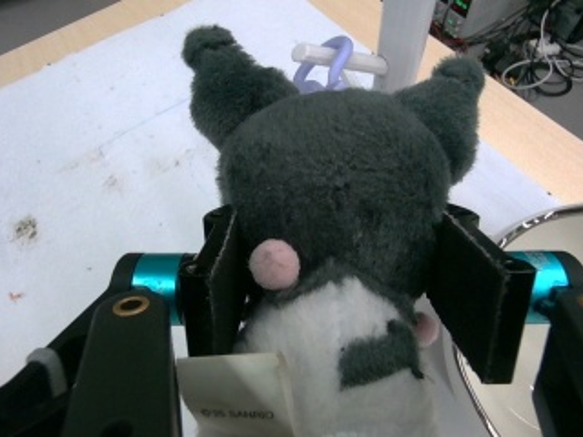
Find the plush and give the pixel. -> [332, 193]
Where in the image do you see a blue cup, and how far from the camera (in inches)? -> I don't see a blue cup.
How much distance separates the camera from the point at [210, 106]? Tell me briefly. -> Depth: 4.4 in.
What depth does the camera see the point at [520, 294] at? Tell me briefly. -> The point at [520, 294] sits about 2.8 in away.
